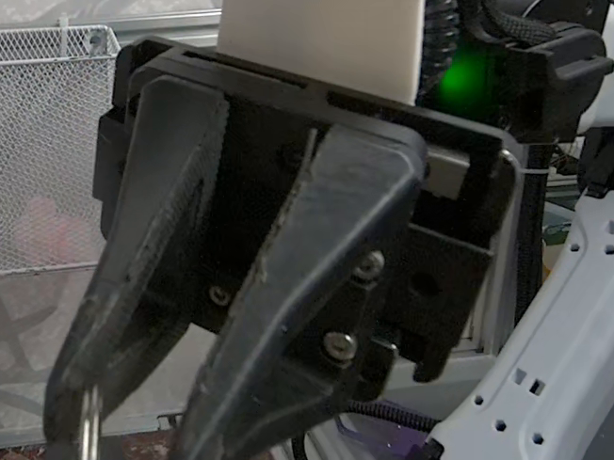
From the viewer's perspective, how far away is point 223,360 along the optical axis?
113 mm

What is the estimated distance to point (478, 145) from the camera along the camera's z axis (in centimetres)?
16.8

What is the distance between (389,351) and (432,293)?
0.054 ft

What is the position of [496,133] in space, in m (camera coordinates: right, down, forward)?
(0.041, -0.022, 0.169)

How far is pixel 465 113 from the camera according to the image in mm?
265

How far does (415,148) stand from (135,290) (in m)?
0.069

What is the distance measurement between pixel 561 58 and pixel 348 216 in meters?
0.165

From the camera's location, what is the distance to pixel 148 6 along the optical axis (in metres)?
0.561

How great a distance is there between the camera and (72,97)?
53.4cm

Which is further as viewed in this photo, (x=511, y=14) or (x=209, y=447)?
(x=511, y=14)

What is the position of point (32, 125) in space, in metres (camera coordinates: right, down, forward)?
(-0.244, -0.085, 0.532)

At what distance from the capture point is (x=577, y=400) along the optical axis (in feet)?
1.469

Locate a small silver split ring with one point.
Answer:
(86, 428)

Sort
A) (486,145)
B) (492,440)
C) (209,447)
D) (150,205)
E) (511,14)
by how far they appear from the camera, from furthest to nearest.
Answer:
(492,440)
(511,14)
(486,145)
(150,205)
(209,447)

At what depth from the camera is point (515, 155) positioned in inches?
6.35

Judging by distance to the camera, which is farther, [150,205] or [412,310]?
[412,310]

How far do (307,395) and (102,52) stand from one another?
0.436 meters

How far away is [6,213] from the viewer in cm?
55.1
